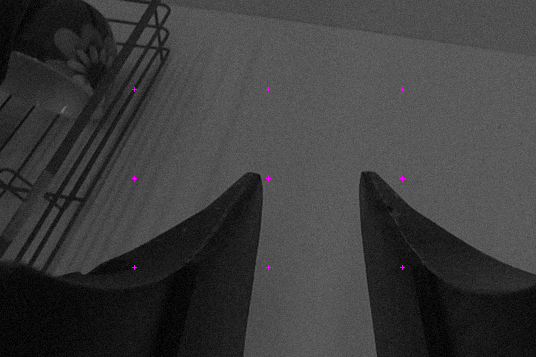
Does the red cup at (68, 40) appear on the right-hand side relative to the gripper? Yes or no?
No

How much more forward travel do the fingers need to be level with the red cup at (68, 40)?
Approx. 194 millimetres

